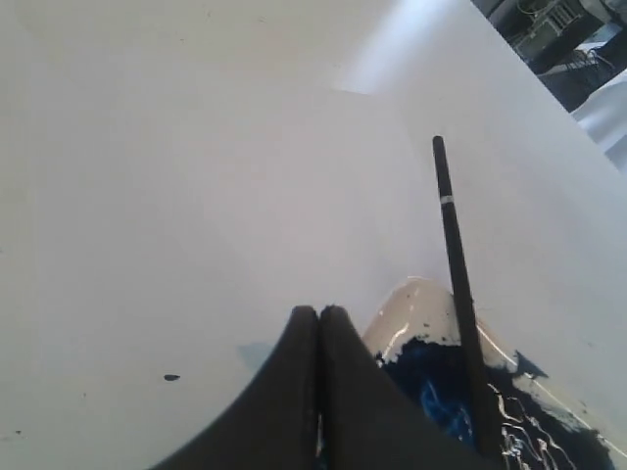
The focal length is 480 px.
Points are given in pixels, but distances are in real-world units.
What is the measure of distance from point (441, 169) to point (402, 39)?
19.1cm

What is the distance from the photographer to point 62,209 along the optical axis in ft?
0.796

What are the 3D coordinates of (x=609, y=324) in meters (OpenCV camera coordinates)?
(0.247, 0.093, 0.405)

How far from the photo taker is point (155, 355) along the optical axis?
0.732 ft

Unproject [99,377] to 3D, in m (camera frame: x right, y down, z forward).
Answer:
(-0.091, 0.070, 0.208)

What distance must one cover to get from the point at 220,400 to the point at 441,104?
1.226ft

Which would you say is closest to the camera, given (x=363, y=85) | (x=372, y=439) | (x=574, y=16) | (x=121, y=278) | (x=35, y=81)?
(x=372, y=439)

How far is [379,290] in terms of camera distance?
0.311m

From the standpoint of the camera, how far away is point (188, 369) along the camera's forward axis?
227 millimetres

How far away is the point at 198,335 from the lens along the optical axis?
23.8 centimetres

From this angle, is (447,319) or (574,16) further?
(574,16)

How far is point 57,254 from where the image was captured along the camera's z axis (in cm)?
22.9

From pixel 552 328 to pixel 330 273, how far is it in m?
0.189

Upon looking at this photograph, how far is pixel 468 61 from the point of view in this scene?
583 millimetres

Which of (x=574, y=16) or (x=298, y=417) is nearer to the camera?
(x=298, y=417)

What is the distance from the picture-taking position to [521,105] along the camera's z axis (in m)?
0.582

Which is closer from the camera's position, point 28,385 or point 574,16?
point 28,385

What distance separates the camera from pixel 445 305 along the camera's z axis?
0.311m

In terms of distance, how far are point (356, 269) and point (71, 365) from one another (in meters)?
0.170

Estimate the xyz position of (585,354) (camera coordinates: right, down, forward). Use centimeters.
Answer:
(20.6, 10.7, 36.8)

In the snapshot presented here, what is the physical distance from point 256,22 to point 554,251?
33.0cm

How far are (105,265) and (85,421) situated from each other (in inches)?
2.80

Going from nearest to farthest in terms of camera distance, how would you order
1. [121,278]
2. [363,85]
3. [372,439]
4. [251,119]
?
[372,439], [121,278], [251,119], [363,85]
